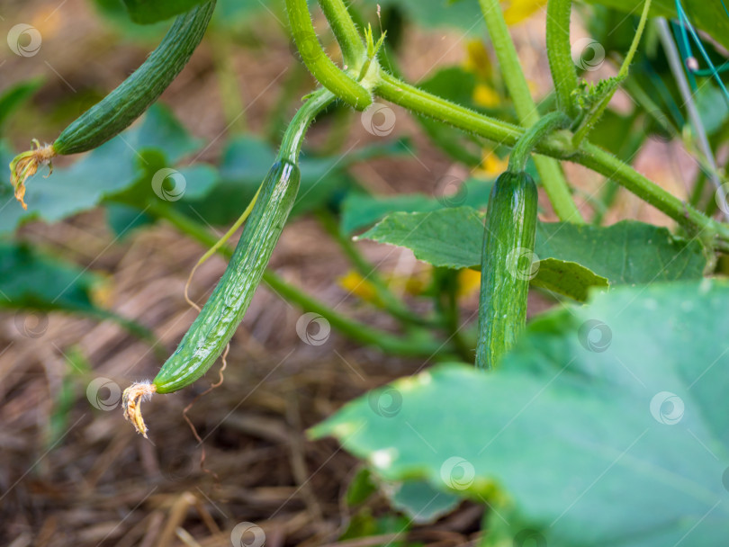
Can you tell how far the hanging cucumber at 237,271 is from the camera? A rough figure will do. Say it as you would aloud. Forty-three centimetres
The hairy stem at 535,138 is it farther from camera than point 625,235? No
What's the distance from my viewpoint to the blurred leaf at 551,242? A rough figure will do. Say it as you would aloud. Fifty-one centimetres
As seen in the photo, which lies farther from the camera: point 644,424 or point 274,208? Point 274,208
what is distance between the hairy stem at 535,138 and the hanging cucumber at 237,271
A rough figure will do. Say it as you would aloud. Thirteen centimetres
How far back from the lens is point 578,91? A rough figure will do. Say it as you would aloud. Forty-five centimetres
